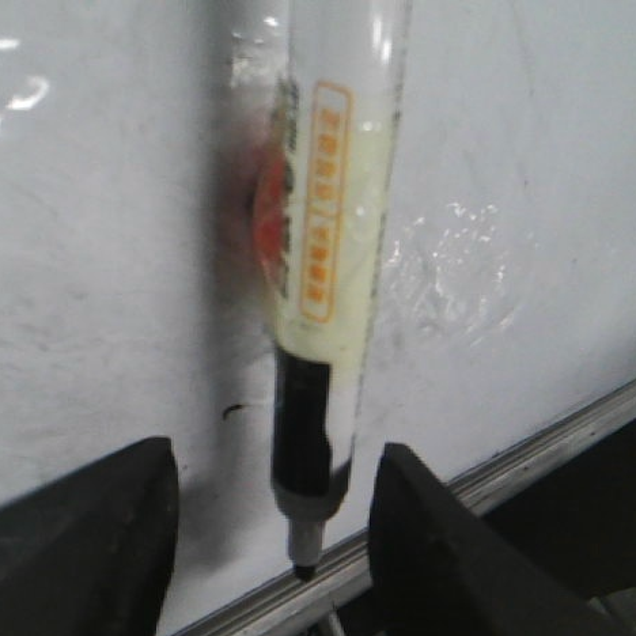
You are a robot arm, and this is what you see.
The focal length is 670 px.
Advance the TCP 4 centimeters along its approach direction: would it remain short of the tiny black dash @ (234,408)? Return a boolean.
false

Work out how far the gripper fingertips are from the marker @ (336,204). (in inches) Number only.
2.1

